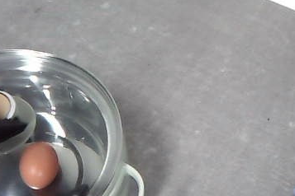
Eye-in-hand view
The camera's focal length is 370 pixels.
With respect to the gripper tips, the lateral displacement of the brown egg at (40,164) is 17.6 cm to the left.
The range from the camera to the brown egg at (40,164) is 42.9 cm.
The lid at (80,107) is positioned to the gripper's left.
Along the gripper's pointing direction, the lid at (80,107) lies ahead of the fingertips by 32.6 cm.
